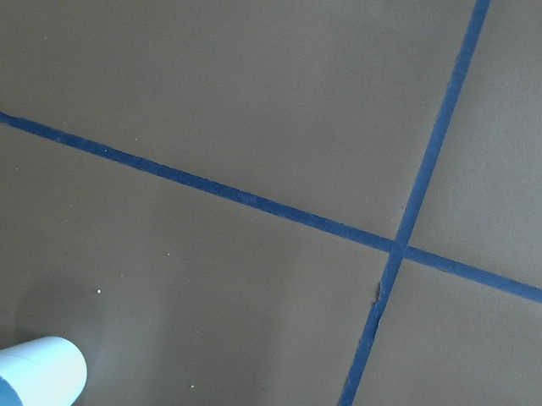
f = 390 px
What's the range from the camera to the surface at (x=131, y=351), in millimeters? Roughly is fine. Reply in plain English.
Answer: I'd estimate 317mm.
Distance of the surface at (x=479, y=56) from the lens, in millimeters? Roughly is fine. Reply in plain English.
Answer: Depth: 296mm.
Depth reading at the surface at (x=452, y=46), in millimeters? Roughly is fine. Reply in plain English.
Answer: The camera is 297mm from the surface at (x=452, y=46).
Find the depth of the surface at (x=330, y=62). Use millimeters. Roughly is fine. Reply in plain English.
Answer: 305mm, roughly.
Depth reading at the surface at (x=523, y=238), in millimeters? Roughly is fine. Reply in plain English.
Answer: Maybe 293mm.
